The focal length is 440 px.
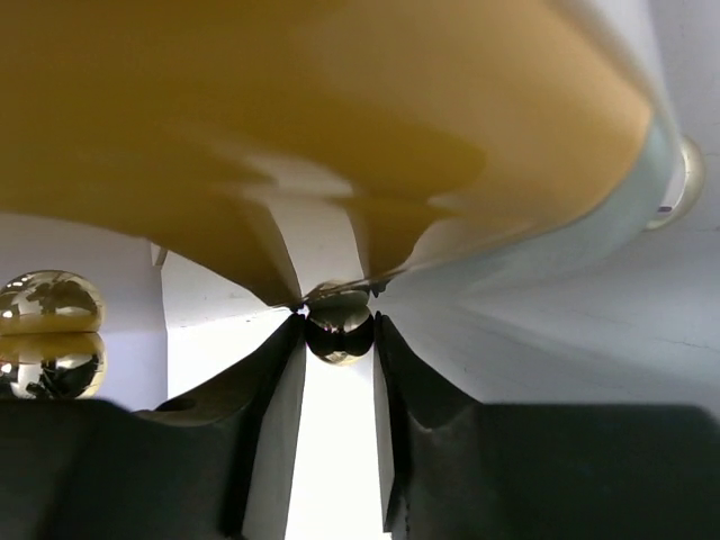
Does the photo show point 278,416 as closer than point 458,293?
Yes

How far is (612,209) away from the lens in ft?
0.405

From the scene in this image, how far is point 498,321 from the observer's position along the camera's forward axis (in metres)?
0.160

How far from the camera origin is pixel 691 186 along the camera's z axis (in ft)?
0.358

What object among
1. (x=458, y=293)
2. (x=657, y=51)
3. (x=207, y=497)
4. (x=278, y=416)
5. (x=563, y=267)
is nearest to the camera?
(x=207, y=497)

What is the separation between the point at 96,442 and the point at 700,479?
0.044m

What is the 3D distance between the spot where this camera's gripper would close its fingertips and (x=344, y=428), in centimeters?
12.5

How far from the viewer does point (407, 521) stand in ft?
0.236

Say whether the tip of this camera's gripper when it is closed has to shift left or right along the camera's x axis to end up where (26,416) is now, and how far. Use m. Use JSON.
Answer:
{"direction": "left", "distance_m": 0.019}

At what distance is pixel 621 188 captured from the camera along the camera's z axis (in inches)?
4.75

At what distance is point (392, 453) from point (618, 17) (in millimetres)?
129

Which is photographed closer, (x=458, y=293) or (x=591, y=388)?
(x=591, y=388)

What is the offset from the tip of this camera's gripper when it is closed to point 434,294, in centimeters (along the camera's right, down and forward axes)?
(3.8, -0.9, 3.8)

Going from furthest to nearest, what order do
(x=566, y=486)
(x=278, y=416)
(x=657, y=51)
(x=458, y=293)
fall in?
1. (x=458, y=293)
2. (x=657, y=51)
3. (x=278, y=416)
4. (x=566, y=486)

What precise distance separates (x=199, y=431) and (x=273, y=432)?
0.136ft

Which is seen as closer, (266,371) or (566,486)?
(566,486)

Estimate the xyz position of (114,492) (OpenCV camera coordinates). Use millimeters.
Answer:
(-21, 18, 37)

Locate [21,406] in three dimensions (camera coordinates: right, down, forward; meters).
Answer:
(-0.026, 0.010, 0.034)

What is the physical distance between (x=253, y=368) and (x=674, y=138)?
0.118 metres

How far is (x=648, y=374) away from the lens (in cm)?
11.9

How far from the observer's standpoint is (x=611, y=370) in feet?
0.417

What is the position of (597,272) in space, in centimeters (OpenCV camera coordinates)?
(7.0, -0.1, 13.0)

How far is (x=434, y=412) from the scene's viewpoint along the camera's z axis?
0.071 m

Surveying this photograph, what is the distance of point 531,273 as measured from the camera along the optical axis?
0.486 feet

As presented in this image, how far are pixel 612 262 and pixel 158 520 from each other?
127 millimetres

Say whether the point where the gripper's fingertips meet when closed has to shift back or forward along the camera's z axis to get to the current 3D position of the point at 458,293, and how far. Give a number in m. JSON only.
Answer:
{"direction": "forward", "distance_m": 0.027}
